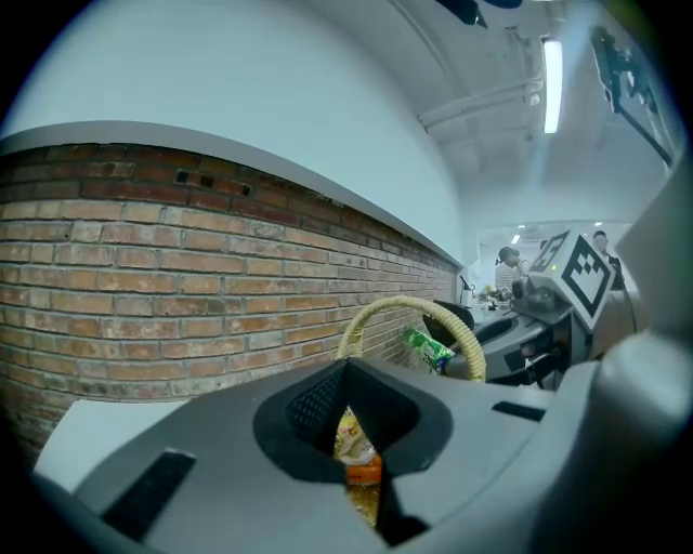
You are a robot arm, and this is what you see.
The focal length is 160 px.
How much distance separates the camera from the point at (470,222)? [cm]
Roughly 245.8 cm.
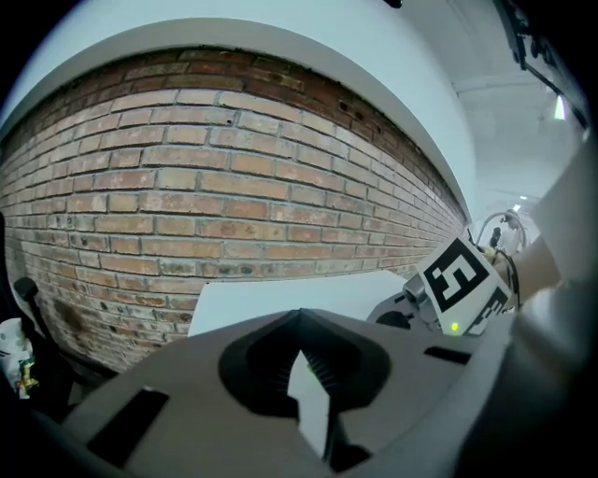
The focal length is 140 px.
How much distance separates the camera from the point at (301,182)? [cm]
Roughly 39.5 cm.
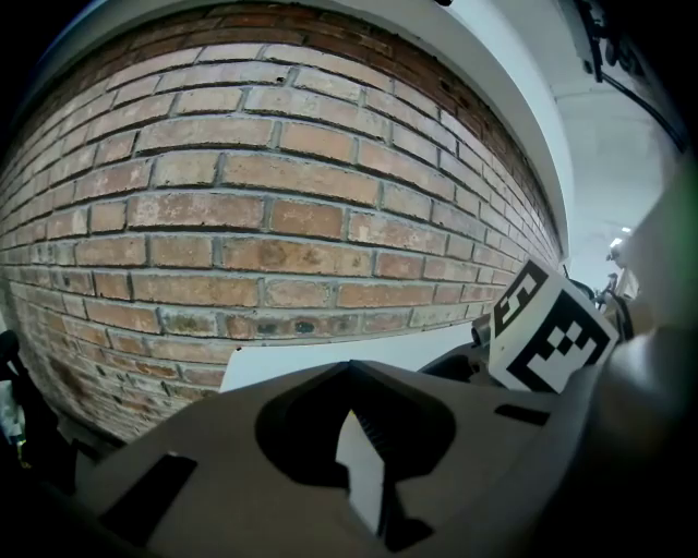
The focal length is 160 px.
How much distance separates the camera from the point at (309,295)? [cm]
Roughly 26.0 cm.
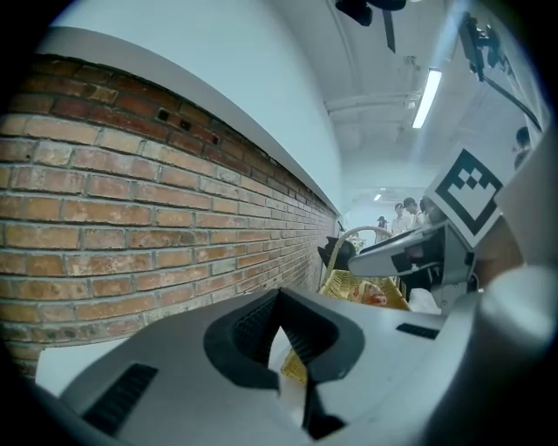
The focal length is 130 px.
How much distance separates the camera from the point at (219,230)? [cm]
Roughly 45.7 cm.
